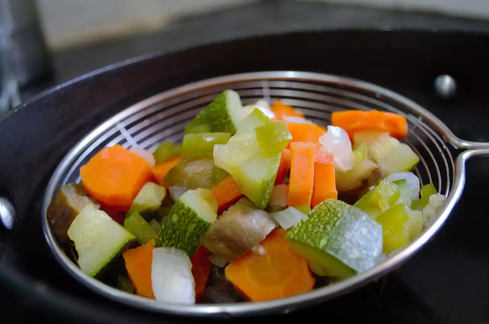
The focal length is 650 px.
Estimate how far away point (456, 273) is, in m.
0.220
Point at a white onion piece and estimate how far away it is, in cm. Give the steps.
Pixel: (172, 276)
Edges: (162, 248), (182, 303)
Apparent span = √((182 - 162)² + (303 - 248)²) = 59 px
Actual span ≈ 1.8 cm
Depth = focal length · actual span / apparent span = 650 · 1.8 / 59 = 19.8 cm
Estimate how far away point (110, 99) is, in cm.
28.9
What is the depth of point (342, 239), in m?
0.194
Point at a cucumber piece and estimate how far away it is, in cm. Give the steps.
Pixel: (337, 239)
Edges: (288, 232), (381, 246)
Apparent span = √((381 - 288)² + (246 - 232)²) = 94 px
Actual span ≈ 2.8 cm
Depth = focal length · actual span / apparent span = 650 · 2.8 / 94 = 19.4 cm
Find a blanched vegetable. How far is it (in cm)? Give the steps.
Pixel: (250, 161)
Edges: (242, 121), (261, 208)
Apparent span = √((261 - 242)² + (208 - 121)²) = 89 px
Actual span ≈ 2.9 cm
Depth = focal length · actual span / apparent span = 650 · 2.9 / 89 = 21.2 cm
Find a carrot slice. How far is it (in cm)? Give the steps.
Pixel: (270, 271)
Edges: (225, 275), (307, 267)
Apparent span = √((307 - 225)² + (275 - 267)²) = 82 px
Actual span ≈ 2.6 cm
Depth = focal length · actual span / apparent span = 650 · 2.6 / 82 = 20.6 cm
